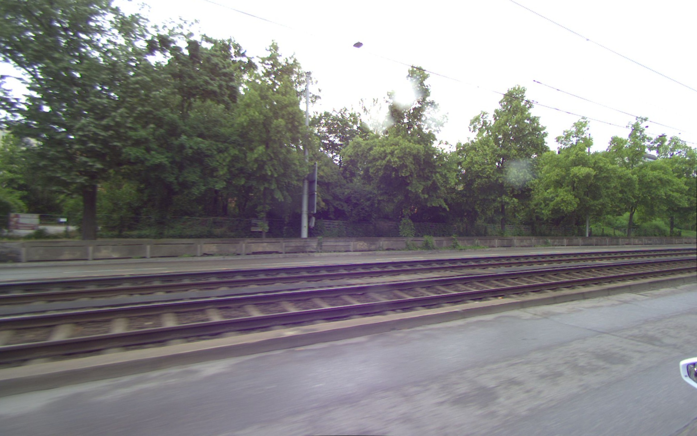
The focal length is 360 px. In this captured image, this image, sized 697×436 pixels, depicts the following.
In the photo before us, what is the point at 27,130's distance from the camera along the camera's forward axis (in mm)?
15423

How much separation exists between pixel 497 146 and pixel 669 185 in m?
21.7

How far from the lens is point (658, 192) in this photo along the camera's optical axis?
3633 cm

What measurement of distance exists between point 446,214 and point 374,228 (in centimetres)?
790

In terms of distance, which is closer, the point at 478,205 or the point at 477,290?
the point at 477,290

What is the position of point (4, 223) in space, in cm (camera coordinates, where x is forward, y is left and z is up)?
(2022, 1962, -18)

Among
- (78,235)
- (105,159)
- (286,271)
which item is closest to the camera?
(286,271)

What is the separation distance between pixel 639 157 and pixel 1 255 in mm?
52460

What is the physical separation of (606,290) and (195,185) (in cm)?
1639

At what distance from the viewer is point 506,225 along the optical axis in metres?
36.4

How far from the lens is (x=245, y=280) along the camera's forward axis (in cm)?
864

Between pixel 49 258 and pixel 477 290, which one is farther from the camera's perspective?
pixel 49 258

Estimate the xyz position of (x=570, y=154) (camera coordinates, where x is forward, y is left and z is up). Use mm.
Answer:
(33672, -20681, 5948)

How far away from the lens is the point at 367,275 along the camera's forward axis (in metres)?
9.56

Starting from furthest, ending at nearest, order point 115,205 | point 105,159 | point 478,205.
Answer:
point 478,205 → point 115,205 → point 105,159

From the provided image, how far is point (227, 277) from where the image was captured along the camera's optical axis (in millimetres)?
9527

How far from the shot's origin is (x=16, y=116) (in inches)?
654

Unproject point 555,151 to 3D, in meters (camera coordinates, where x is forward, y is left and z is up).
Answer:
(42.89, -24.56, 8.01)

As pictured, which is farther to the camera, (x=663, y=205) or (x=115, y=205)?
(x=663, y=205)

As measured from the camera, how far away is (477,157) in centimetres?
2924

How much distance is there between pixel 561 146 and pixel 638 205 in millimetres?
14462

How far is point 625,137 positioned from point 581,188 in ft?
39.1

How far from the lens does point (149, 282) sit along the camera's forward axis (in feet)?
24.8
